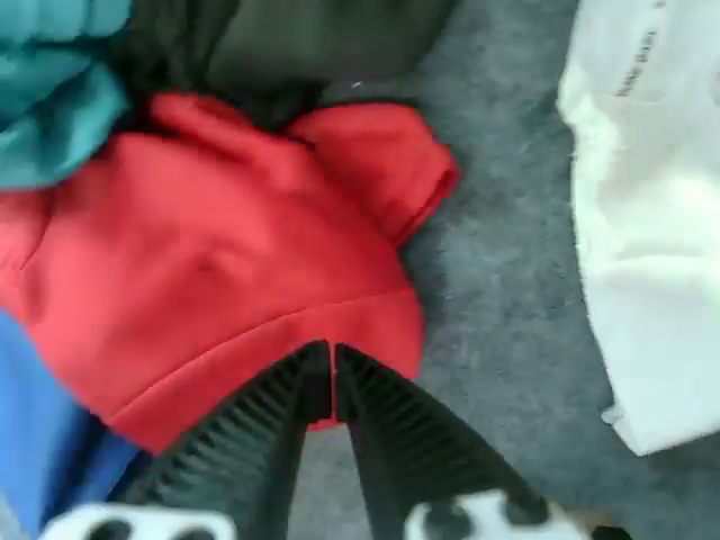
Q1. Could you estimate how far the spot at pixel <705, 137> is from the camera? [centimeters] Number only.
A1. 21.7

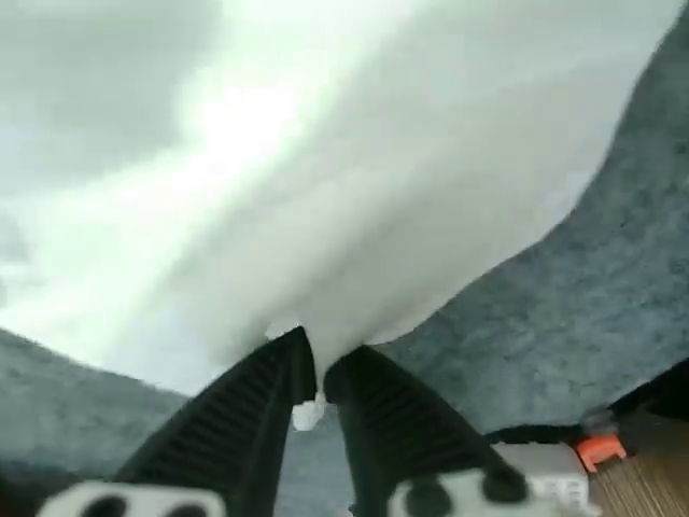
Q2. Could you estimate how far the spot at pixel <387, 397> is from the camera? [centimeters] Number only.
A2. 10.2

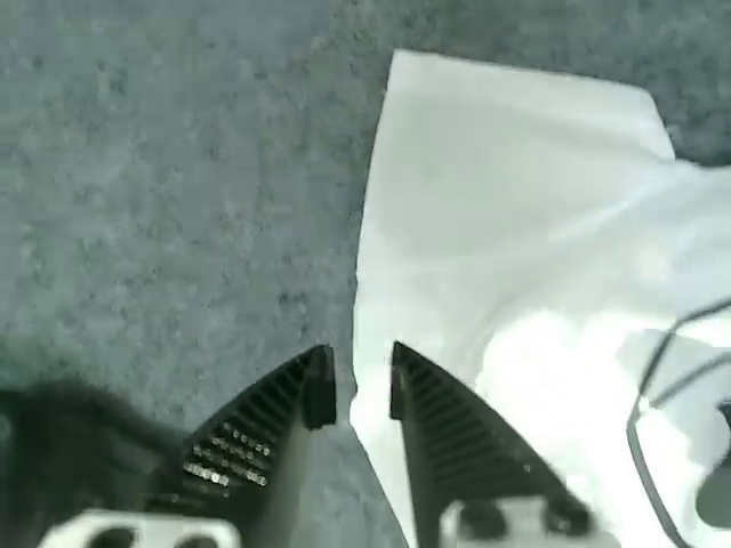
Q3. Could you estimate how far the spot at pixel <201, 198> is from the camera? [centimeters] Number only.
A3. 23.7

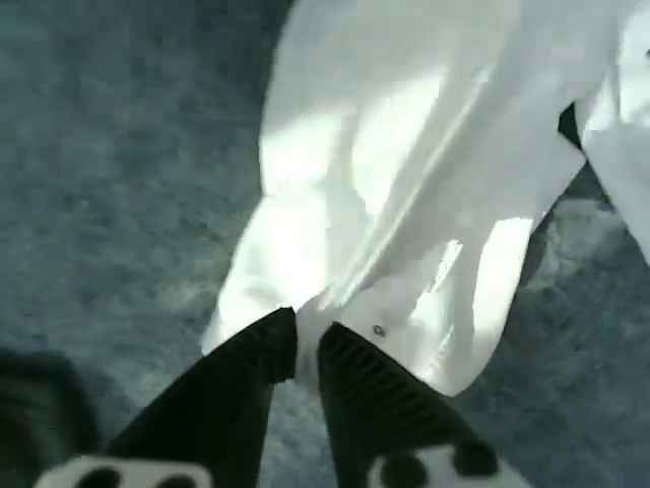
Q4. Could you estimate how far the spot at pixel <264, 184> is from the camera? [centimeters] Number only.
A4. 18.9

